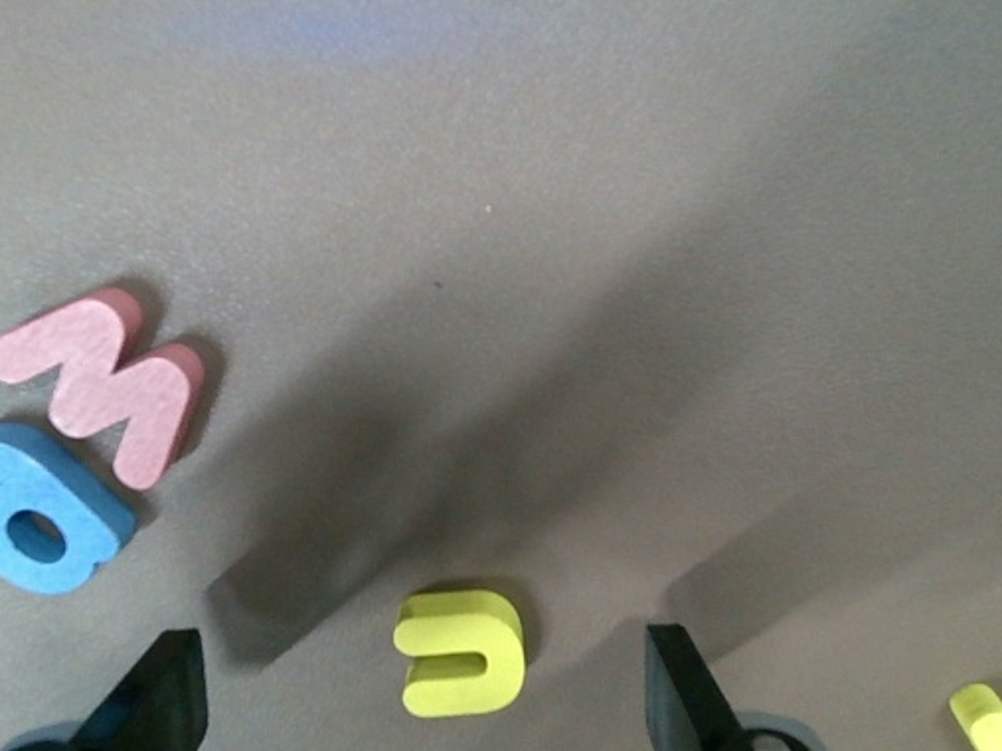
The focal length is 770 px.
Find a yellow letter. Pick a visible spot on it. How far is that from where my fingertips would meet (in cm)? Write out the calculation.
Where the fingertips would meet: at (426, 639), depth ≈ 16.4 cm
Yellow letter: at (461, 649), depth ≈ 14.4 cm
Forward = object depth - fingertip depth = 14.4 - 16.4 = -2.0 cm
Right of the fingertips ≈ 0.8 cm
Down from the fingertips ≈ -0.5 cm
Distance = √(forward² + right² + down²) = √((-2.0)² + 0.8² + (-0.5)²) = 2.2 cm
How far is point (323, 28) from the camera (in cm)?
11.8
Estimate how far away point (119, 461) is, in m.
0.13
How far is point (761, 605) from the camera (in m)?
0.15
